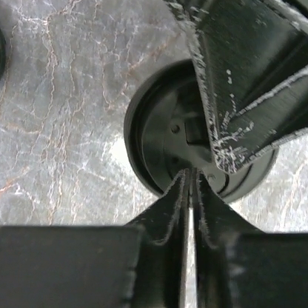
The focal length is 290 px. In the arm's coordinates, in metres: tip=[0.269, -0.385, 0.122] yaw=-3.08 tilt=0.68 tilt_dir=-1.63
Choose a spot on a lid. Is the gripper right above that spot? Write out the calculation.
Lid: pixel (157, 146)
Where the gripper would land: (180, 136)
Error right in the picture ~ -0.017 m
Error up in the picture ~ 0.015 m (measured in the arm's xy plane; from this camera angle, the point appears below the landing spot)
Picture right, in the arm's axes = (cos(yaw), sin(yaw)) = (cos(-3.08), sin(-3.08)) = (-0.998, -0.062)
Picture up, in the arm's axes = (-sin(yaw), cos(yaw)) = (0.062, -0.998)
Move = error right * picture right + error up * picture up = -0.017 * (-0.998, -0.062) + 0.015 * (0.062, -0.998) = (0.018, -0.014) m
New position = tip + move = (0.269, -0.385) + (0.018, -0.014) = (0.287, -0.399) m
Length of the move = sqrt(0.018**2 + (-0.014)**2) = 0.023 m
Lined up (within 0.02 m)? 0.023 >= 0.02, so no
